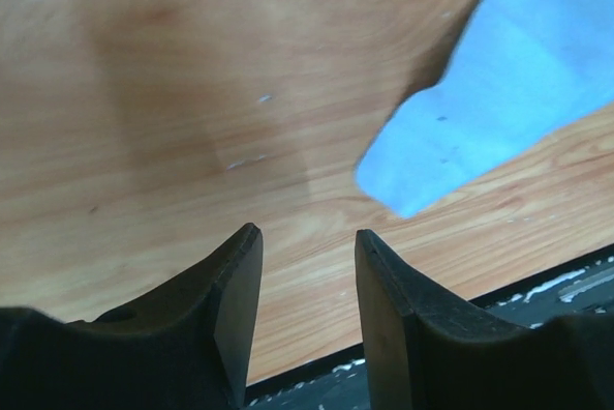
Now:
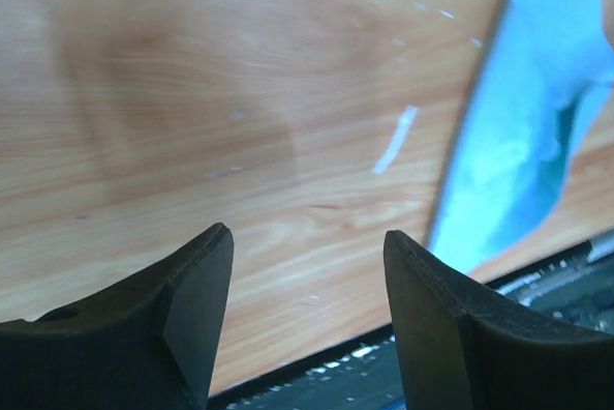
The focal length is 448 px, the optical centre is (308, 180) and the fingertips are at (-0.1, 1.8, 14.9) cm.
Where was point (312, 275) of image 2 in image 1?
[341, 271]
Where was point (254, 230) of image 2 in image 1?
[280, 224]
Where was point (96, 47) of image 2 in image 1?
[106, 22]
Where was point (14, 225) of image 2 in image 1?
[22, 218]
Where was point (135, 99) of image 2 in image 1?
[150, 82]
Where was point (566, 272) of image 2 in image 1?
out of view
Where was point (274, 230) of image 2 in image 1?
[301, 224]
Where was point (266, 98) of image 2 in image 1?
[293, 80]
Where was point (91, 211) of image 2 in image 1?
[103, 204]
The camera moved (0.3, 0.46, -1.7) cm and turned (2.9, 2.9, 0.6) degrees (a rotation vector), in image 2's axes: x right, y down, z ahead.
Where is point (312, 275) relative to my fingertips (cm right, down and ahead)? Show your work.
In image 1: (341, 271)
Lens distortion: small
With the camera's turn undone = (341, 271) rotated by (-2.9, -2.9, -0.6) degrees = (320, 294)
Parallax in y = 294 - 275 = 19 px
Pixels from centre = 294 - 180 = 114 px
Depth = (focal length × move down - pixels from centre × move ahead) / parallax = (448 × 0.46 - 114 × (-1.7)) / 19 = (206.08 - (-193.8)) / 19 = 399.88 / 19 = 21.0 cm
Right of the camera = (x - centre x) × depth / focal length = (312 - 308) × 21.0 / 448 = 0.2 cm
Down from the camera = (y - centre y) × depth / focal length = (275 - 180) × 21.0 / 448 = 4.5 cm
Offset = (right, down, depth) - fingertips = (0.2, 4.5, 21.0) - (-0.1, 1.8, 14.9) = (0.3, 2.7, 6.1) cm
Is that point where the fingertips would close? no
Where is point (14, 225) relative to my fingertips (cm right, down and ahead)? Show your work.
In image 1: (22, 218)
Lens distortion: small
With the camera's turn undone = (22, 218) rotated by (-2.9, -2.9, -0.6) degrees = (-12, 246)
Parallax in x = -12 - 14 = -26 px
Pixels from centre = -12 - 308 = -320 px
Depth = (focal length × move right - pixels from centre × move ahead) / parallax = (448 × 0.3 - (-320) × (-1.7)) / (-26) = (134.4 - 544) / (-26) = -409.6 / (-26) = 15.8 cm
Right of the camera = (x - centre x) × depth / focal length = (14 - 308) × 15.8 / 448 = -10.4 cm
Down from the camera = (y - centre y) × depth / focal length = (225 - 180) × 15.8 / 448 = 1.6 cm
Offset = (right, down, depth) - fingertips = (-10.4, 1.6, 15.8) - (-0.1, 1.8, 14.9) = (-10.3, -0.2, 0.9) cm
Is that point where the fingertips would close? no
